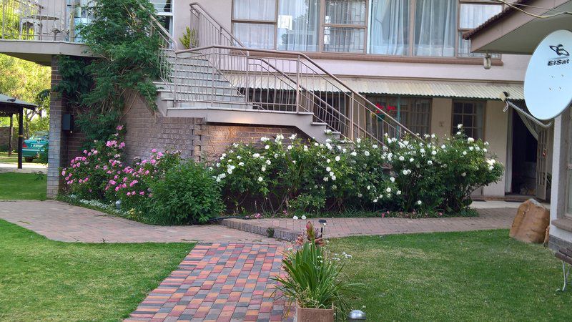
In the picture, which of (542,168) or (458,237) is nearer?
(458,237)

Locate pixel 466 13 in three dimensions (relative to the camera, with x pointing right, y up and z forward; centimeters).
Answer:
(447, 365, 1583)

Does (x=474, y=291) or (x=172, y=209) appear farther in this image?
(x=172, y=209)

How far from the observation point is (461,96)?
14.7 meters

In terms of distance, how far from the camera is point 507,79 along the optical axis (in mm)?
15570

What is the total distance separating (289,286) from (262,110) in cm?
661

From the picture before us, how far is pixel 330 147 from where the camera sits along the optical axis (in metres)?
11.6

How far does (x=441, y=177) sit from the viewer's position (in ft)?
38.9

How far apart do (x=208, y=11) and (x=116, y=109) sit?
3528 millimetres

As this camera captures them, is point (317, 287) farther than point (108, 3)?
No

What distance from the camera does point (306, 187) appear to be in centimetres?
1127

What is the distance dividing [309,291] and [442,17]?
12323 millimetres

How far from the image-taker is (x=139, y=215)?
11.0 m

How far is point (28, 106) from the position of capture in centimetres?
2475

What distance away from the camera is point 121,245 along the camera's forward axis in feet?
27.7

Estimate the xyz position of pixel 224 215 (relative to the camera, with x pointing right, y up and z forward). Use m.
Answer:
(-1.05, -0.94, 10.98)

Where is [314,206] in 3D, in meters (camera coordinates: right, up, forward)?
(0.49, -0.79, 11.16)

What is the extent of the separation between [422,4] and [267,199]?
739cm

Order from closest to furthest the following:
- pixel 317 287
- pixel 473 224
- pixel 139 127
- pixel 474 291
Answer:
pixel 317 287
pixel 474 291
pixel 473 224
pixel 139 127

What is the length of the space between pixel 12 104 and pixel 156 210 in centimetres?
1586

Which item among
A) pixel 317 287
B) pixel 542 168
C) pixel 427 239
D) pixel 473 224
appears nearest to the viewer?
pixel 317 287

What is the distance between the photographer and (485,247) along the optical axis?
28.4 feet

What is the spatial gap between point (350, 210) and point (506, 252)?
148 inches
